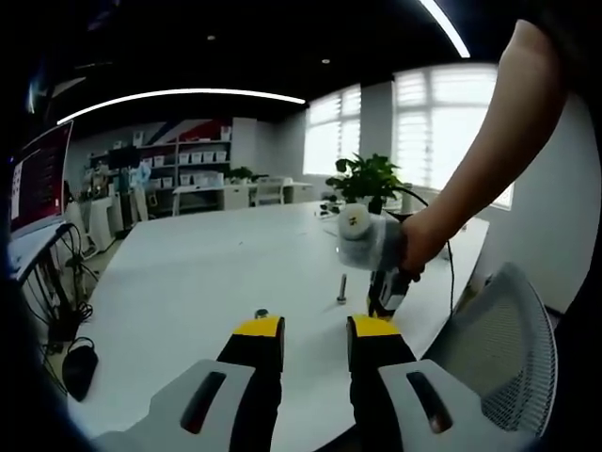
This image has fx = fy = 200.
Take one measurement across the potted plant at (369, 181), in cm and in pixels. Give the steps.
Real span ≈ 33.3 cm
Edges: (342, 159), (388, 197)
Span in pixels = √((388 − 342)² + (197 − 159)²) = 60 px
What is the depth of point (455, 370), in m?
0.171
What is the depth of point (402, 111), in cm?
235.0
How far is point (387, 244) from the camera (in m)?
0.213
